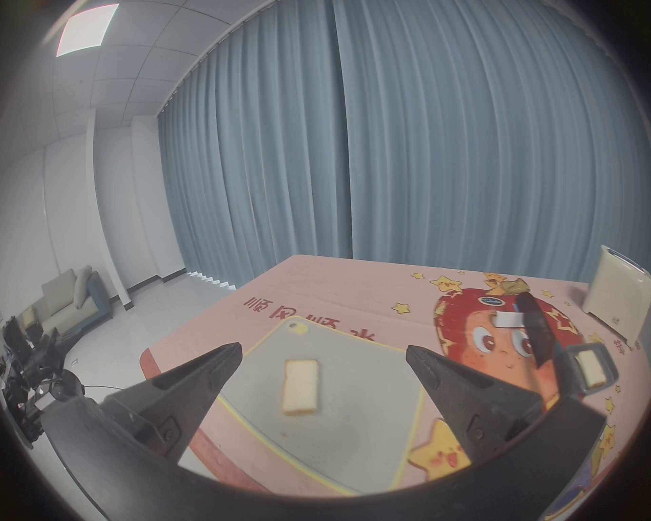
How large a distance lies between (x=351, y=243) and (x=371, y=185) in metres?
0.380

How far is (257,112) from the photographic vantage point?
101.2 cm

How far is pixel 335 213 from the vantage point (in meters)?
1.058

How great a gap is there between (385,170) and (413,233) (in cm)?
38.6

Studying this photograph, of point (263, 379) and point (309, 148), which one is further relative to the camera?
point (309, 148)

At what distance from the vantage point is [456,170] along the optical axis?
703mm

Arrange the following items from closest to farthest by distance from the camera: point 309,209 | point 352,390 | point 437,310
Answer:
point 352,390 < point 437,310 < point 309,209

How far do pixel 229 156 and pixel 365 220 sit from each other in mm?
1319

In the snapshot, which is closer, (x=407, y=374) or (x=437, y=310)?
(x=407, y=374)

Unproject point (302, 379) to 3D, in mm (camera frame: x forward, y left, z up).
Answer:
(201, 29, -153)

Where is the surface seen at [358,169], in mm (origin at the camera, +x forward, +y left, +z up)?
(905, -183, 508)

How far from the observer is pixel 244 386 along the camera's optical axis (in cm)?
19.9

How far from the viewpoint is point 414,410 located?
0.151 metres

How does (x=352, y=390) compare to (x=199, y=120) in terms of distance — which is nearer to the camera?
(x=352, y=390)

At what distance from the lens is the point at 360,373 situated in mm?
212

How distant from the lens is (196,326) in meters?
0.320

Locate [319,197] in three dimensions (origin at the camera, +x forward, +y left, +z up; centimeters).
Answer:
(109.0, 3.4, 40.4)

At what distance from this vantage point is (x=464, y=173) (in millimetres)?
687

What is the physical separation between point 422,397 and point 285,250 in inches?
54.66

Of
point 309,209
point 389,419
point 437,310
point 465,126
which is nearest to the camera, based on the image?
point 389,419

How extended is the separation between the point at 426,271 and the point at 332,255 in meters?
0.794

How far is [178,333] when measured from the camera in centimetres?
29.7

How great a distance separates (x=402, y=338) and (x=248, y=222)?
1559mm
